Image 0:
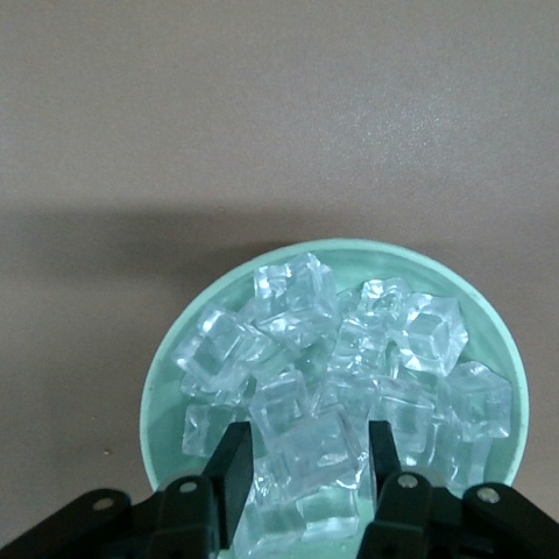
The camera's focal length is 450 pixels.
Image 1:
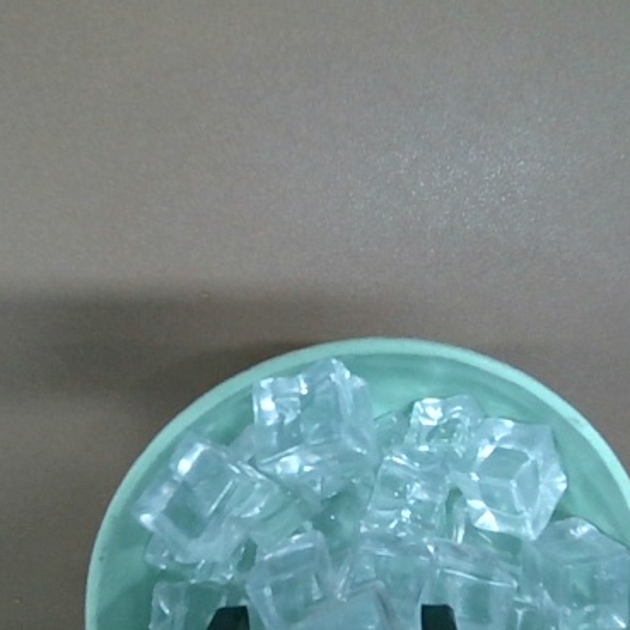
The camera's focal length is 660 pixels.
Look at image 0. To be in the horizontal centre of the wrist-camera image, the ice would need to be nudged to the left.
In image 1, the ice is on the right.
